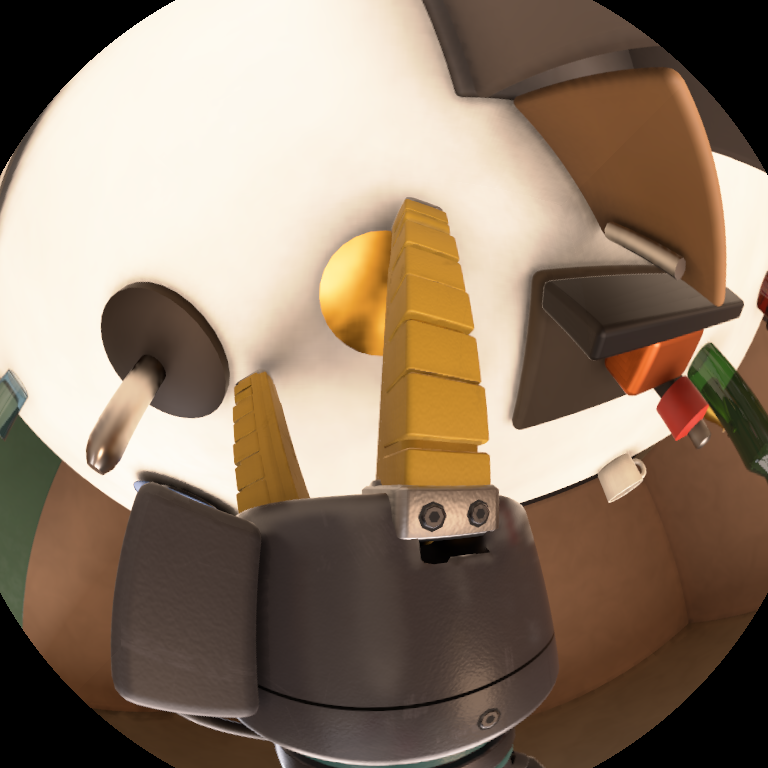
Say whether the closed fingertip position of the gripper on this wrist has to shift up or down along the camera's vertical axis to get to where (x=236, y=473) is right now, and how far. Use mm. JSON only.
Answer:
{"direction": "down", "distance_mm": 55}

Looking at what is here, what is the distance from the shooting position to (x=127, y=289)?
3.71 inches

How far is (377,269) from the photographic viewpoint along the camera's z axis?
0.103m

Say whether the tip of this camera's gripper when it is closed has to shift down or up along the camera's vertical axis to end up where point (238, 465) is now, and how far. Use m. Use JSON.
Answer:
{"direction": "down", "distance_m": 0.053}

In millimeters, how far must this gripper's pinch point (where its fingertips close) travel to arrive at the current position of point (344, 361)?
24

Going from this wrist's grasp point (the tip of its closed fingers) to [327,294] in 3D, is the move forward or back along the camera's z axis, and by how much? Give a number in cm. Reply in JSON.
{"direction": "back", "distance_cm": 3.6}

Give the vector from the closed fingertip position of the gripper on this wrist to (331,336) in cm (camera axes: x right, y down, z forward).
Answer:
(-2.1, -0.8, 0.4)

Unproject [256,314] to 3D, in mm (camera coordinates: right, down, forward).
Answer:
(-70, -38, 130)

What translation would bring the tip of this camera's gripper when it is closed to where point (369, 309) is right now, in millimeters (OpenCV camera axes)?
(2, -13, -30)

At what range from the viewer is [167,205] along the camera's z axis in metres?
0.078

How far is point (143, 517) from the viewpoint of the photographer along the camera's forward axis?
0.021m

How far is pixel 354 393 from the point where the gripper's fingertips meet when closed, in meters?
0.046

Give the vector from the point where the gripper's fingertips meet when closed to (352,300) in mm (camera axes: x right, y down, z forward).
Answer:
(-5, -16, -33)

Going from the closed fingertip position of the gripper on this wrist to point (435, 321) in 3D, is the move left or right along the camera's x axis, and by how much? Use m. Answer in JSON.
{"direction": "right", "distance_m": 0.020}

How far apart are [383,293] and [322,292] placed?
2.6 cm

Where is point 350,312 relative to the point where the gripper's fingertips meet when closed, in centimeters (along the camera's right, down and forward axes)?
(-0.6, -1.2, -3.1)

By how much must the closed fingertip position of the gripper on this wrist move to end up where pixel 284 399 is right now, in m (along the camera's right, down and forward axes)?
(-0.062, 0.030, 0.036)

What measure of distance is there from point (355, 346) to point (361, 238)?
0.155 feet

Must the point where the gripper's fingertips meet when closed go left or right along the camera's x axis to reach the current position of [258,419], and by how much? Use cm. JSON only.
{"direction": "left", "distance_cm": 4.9}
